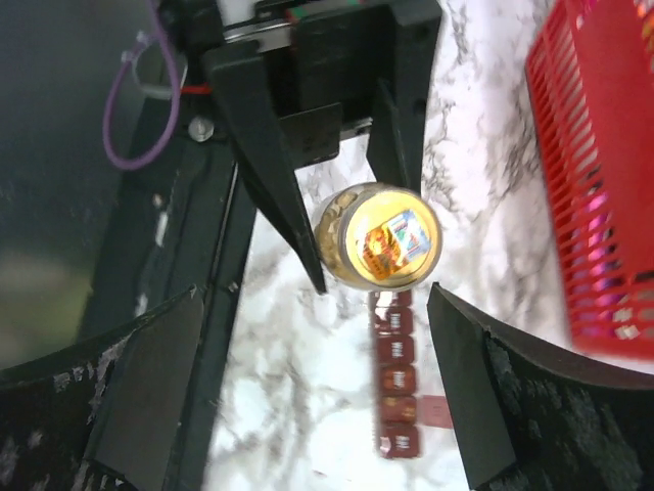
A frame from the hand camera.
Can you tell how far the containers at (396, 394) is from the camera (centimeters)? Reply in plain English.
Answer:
Along the camera's viewing axis, the containers at (396, 394) is 39.2 centimeters out.
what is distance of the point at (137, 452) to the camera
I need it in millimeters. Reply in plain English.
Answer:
The camera sees the point at (137, 452) at a depth of 99 millimeters.
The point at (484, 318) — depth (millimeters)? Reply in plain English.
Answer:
The point at (484, 318) sits 112 millimeters from the camera.
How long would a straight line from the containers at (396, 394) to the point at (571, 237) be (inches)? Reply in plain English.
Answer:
The distance separating the containers at (396, 394) and the point at (571, 237) is roughly 9.9 inches.
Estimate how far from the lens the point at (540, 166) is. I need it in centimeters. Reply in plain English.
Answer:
The estimated depth of the point at (540, 166) from the camera is 49.1 centimeters.
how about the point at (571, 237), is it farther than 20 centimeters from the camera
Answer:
Yep.
